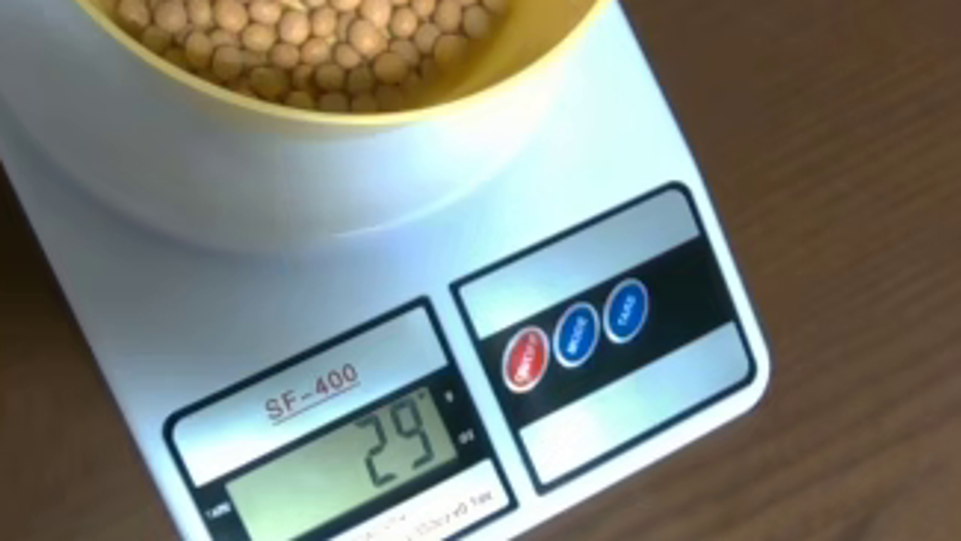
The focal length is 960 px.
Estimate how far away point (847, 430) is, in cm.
27.0
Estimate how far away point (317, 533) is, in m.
0.22
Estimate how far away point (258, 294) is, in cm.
21.8
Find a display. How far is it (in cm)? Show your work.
Location: (385, 444)
Endpoints: (241, 520), (442, 419)
Apparent size = sqrt((442 - 241)^2 + (520 - 419)^2) = 225 px
True size ≈ 5.2 cm
Depth = focal length * true size / apparent size = 960 * 5.2 / 225 = 22.2 cm
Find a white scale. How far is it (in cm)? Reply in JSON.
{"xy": [412, 368], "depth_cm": 22.6}
